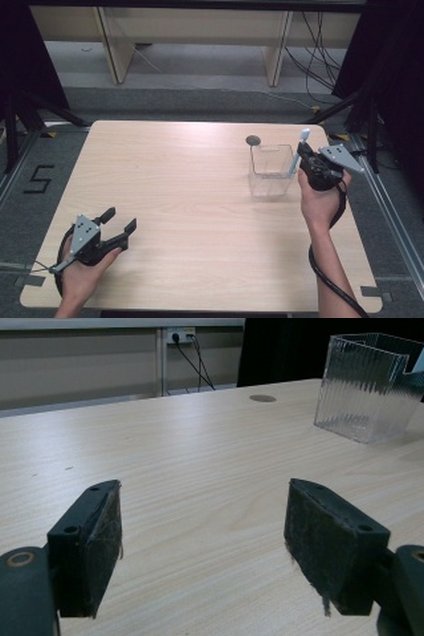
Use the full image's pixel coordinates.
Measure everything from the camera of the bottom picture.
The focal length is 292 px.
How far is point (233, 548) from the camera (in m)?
0.206
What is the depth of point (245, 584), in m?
0.180
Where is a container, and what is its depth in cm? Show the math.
Pixel: (371, 384)
Endpoints: (322, 376), (420, 399)
Apparent size = √((420 - 322)² + (399 - 376)²) = 101 px
Physical size ≈ 12.5 cm
Distance = focal length × physical size / apparent size = 292 × 12.5 / 101 = 36.1 cm
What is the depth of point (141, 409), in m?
0.461
